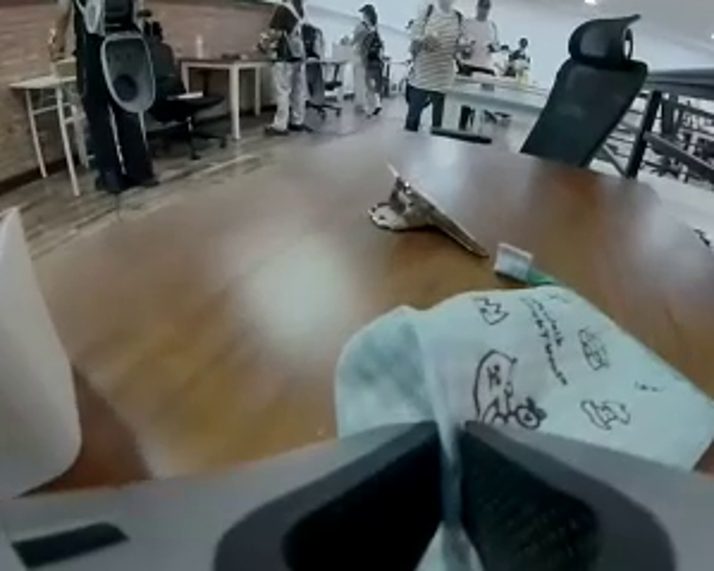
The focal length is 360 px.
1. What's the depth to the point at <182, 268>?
~27.7 cm
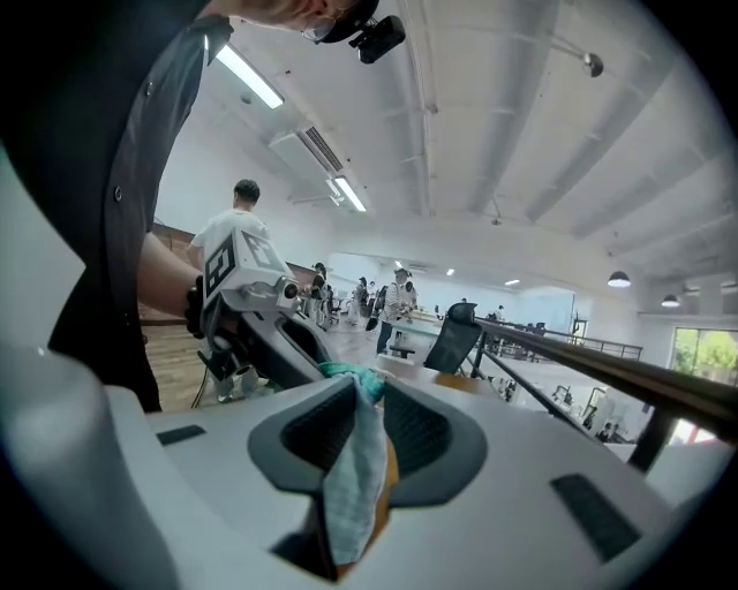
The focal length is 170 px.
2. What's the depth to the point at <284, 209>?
~326.4 cm
